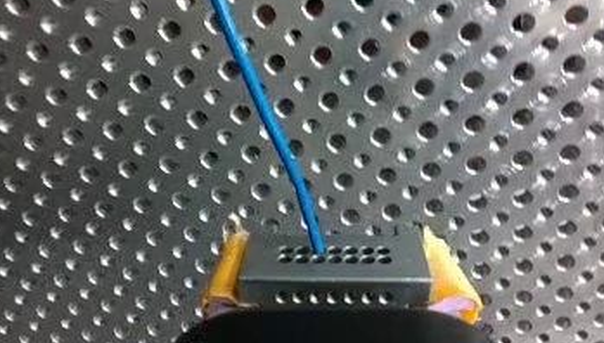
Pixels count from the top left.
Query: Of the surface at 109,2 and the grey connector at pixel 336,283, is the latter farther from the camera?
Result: No
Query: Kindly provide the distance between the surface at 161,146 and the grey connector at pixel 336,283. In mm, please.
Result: 161 millimetres
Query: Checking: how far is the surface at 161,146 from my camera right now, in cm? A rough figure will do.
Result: 25 centimetres
